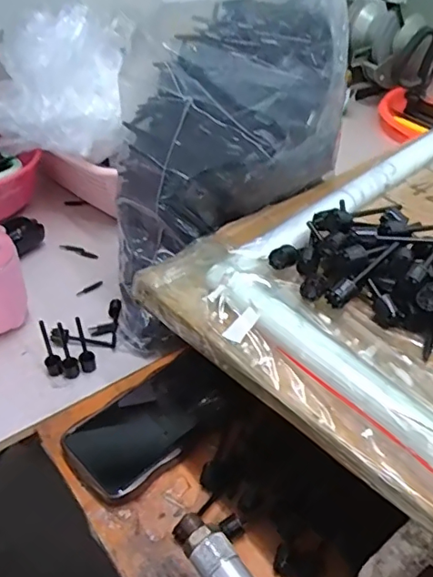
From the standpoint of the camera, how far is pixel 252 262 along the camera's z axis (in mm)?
361

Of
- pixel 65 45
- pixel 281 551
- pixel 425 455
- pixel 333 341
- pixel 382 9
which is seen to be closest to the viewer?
pixel 425 455

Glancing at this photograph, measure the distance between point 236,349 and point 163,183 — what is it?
16.5cm

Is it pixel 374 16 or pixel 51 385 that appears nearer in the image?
pixel 51 385

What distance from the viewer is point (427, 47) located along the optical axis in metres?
0.850

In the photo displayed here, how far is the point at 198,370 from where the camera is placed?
2.004ft

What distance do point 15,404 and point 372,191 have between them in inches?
13.95

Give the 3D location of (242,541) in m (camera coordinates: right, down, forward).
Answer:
(0.018, 0.176, 0.359)

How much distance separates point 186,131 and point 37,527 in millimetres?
863

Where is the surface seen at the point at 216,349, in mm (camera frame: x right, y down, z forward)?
(0, 38, 327)

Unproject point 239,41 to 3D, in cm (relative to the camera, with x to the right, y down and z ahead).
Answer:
(1.9, -19.9, 43.7)

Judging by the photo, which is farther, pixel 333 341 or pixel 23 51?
pixel 23 51

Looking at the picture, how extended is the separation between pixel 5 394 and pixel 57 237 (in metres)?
0.248

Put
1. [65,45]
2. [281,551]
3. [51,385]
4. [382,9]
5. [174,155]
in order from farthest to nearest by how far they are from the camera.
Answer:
[382,9] → [65,45] → [51,385] → [174,155] → [281,551]

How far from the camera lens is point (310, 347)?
30.0 cm

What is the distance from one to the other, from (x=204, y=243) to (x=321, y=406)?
0.164 metres

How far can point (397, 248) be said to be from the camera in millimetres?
349

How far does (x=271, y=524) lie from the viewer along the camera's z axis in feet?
1.190

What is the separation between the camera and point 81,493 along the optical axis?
39.1cm

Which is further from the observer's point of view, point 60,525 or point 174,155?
point 60,525

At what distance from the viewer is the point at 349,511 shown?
35.9 cm

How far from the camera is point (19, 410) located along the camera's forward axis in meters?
0.451

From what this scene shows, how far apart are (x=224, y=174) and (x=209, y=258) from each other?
3.36 inches
